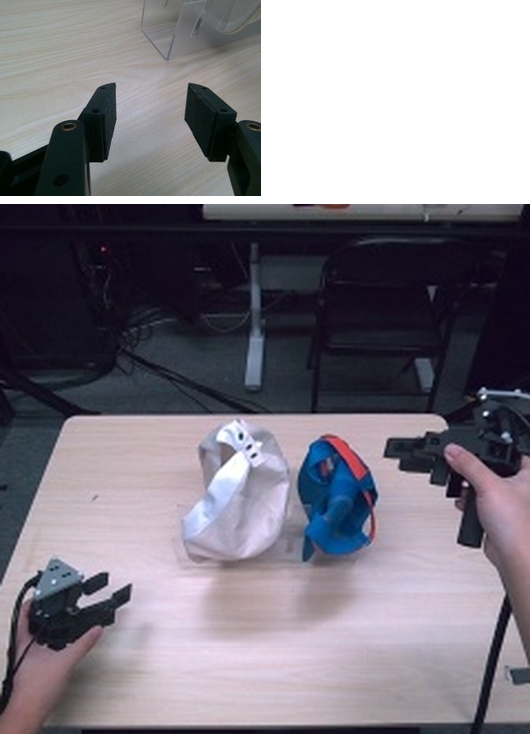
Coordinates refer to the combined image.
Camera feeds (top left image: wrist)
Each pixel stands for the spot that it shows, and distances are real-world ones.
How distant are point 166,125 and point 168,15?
157 mm

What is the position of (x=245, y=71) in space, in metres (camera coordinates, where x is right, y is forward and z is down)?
(0.138, 0.205, -0.032)

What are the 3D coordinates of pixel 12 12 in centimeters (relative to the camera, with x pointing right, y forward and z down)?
(-15.5, 24.1, -11.2)

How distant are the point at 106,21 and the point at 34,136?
173 mm

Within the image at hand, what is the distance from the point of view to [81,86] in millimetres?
177

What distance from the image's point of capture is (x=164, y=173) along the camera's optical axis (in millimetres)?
134

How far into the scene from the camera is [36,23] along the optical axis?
0.231m

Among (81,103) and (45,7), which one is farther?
(45,7)

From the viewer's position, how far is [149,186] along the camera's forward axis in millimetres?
129

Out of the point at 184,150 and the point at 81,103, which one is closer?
the point at 184,150

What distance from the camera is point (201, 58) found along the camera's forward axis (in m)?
0.213

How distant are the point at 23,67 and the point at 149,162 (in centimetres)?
15.7

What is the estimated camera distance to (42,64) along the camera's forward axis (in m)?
0.192

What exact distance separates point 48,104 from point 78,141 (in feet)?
0.373

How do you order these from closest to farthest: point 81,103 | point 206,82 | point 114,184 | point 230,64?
point 114,184 < point 81,103 < point 206,82 < point 230,64

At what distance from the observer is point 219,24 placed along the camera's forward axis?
19.0cm

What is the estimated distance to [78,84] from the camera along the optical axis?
0.178 metres
